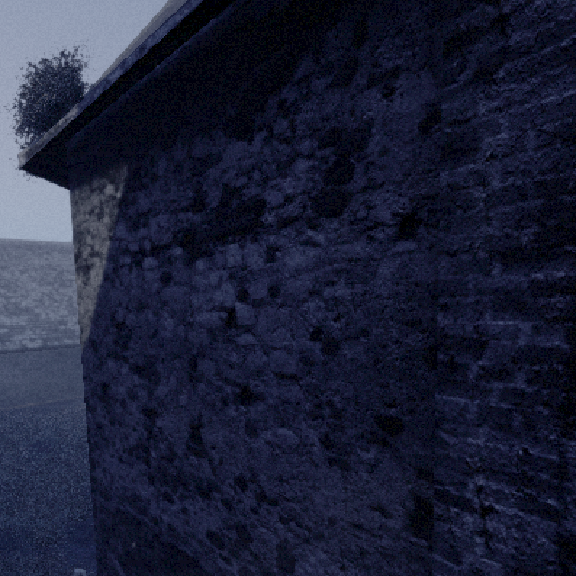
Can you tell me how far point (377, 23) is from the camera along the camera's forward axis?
2.87 m

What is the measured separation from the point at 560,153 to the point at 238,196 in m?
2.60

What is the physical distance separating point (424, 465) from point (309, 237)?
5.36 feet

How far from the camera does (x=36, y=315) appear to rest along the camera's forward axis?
24805mm

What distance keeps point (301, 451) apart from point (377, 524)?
2.47 ft

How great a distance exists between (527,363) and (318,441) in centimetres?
193

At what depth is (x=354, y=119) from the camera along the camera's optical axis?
2983 millimetres

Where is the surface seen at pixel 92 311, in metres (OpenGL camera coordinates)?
(-2.70, -0.33, -6.25)

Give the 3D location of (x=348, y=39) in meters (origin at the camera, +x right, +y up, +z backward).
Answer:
(0.35, 1.44, -3.02)

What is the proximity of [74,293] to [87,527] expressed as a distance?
20.2 meters

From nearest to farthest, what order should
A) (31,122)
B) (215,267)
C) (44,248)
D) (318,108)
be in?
1. (318,108)
2. (215,267)
3. (31,122)
4. (44,248)

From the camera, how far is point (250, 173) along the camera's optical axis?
3.71 meters

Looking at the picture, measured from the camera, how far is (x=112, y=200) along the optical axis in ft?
18.4

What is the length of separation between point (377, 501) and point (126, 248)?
3933 mm

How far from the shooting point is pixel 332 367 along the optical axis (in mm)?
3124

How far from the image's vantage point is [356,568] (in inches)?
118

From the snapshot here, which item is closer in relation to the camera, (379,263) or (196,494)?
(379,263)

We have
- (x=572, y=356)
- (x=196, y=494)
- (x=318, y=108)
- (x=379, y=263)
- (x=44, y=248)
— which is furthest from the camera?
(x=44, y=248)

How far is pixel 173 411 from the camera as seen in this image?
4.67 m

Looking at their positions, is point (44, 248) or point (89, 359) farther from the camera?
point (44, 248)

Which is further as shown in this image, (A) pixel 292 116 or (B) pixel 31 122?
(B) pixel 31 122

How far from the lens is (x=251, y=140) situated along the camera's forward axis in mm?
3697

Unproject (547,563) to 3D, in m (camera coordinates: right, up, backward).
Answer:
(0.89, -0.94, -1.51)
